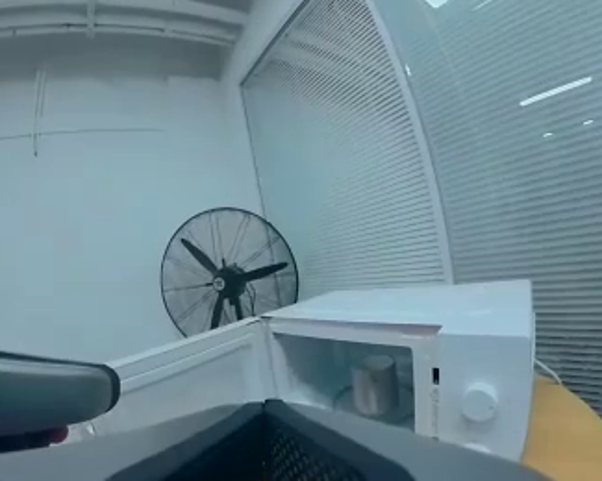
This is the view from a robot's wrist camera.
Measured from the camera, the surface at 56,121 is 1.30 m away.
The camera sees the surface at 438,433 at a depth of 0.31 m.
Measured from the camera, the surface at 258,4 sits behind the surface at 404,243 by 0.51 m.
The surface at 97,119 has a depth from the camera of 1.45 m.
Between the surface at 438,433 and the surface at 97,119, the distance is 2.13 m.
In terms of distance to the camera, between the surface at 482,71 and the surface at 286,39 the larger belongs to the surface at 286,39.
